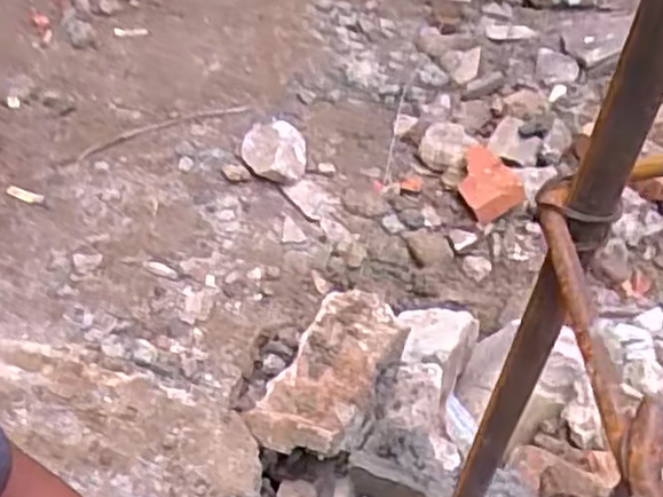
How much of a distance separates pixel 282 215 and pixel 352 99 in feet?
0.988

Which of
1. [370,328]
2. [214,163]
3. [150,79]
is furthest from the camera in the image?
[150,79]

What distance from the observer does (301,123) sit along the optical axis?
3.961 feet

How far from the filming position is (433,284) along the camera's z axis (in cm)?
105.2

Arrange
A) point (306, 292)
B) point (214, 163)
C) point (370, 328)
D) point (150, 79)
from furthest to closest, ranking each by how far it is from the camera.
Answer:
point (150, 79) → point (214, 163) → point (306, 292) → point (370, 328)

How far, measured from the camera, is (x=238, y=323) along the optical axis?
959mm

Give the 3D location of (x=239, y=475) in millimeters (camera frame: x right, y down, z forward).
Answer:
(-91, 227, 771)

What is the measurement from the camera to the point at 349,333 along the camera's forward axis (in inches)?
34.33

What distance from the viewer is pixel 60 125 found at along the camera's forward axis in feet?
3.685

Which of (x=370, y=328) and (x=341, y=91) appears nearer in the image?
(x=370, y=328)

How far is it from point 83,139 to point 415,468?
0.670 m

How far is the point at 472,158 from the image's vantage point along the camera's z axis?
3.715 ft

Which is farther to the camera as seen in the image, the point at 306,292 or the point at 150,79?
the point at 150,79

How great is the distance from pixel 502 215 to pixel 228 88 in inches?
18.94

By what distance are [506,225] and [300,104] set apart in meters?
0.385

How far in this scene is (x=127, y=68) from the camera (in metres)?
1.251

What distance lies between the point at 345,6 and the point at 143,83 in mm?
399

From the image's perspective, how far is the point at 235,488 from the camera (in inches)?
29.79

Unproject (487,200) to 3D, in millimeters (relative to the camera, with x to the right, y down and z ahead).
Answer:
(216, -66, 1092)

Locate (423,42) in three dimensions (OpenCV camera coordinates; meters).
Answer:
(0.159, -0.357, 1.361)

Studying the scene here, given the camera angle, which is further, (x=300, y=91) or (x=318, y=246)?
(x=300, y=91)

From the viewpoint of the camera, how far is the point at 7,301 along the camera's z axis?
0.917 metres

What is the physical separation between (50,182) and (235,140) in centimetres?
27.9
